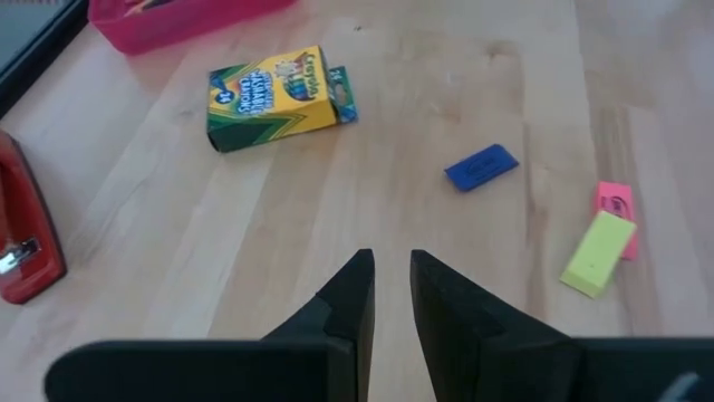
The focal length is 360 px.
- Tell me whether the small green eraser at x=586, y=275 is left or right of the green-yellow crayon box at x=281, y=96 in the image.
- Right
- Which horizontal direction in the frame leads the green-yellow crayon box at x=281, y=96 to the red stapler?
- Left
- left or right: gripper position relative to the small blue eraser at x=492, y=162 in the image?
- Left
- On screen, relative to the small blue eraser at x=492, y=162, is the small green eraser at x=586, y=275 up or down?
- Down
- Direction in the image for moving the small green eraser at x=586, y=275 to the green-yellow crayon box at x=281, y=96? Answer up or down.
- Up
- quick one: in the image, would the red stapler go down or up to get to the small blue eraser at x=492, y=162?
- Up
